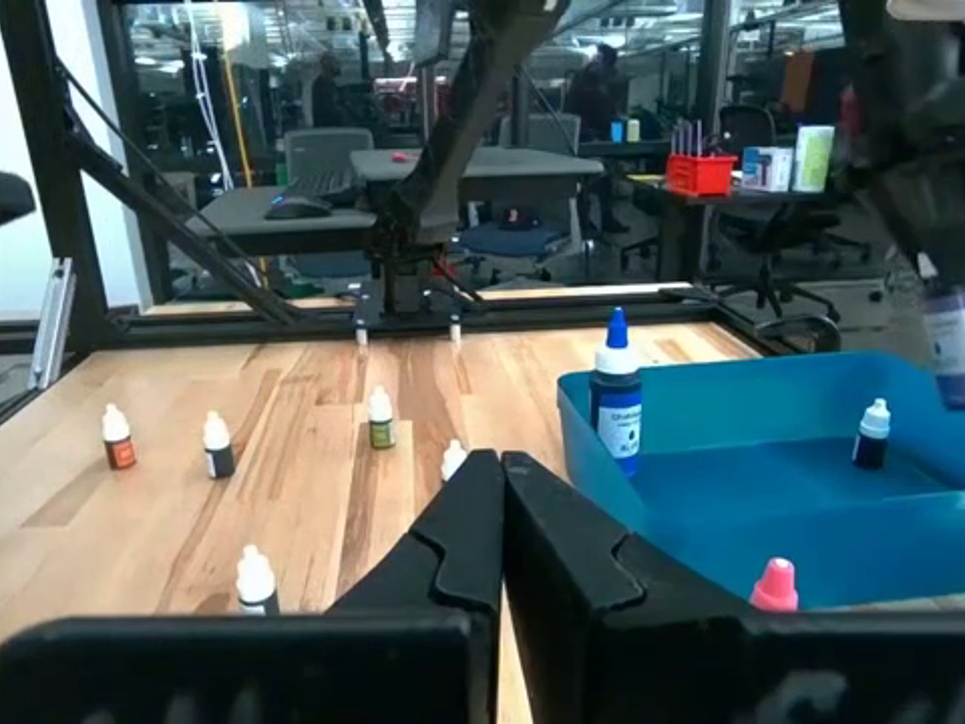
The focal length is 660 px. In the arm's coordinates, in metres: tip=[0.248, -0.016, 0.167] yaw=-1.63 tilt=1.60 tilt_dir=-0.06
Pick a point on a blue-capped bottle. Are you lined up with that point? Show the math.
Blue-capped bottle: at (618, 383)
Spot straight below the gripper: below the image
Offset right in the image ~ 0.105 m
Offset up in the image ~ 0.303 m
Image right, in the arm's axes = (cos(yaw), sin(yaw)) = (cos(-1.63), sin(-1.63)) = (-0.059, -0.998)
Image up, in the arm's axes = (-sin(yaw), cos(yaw)) = (0.998, -0.059)
Move = offset right * image right + offset up * image up = 0.105 * (-0.059, -0.998) + 0.303 * (0.998, -0.059) = (0.296, -0.123) m
Target = tip + move = (0.248, -0.016) + (0.296, -0.123) = (0.544, -0.139) m
Distance to move = sqrt(0.296**2 + (-0.123)**2) = 0.321 m
Lined up (within 0.02 m)? 0.321 >= 0.02, so no
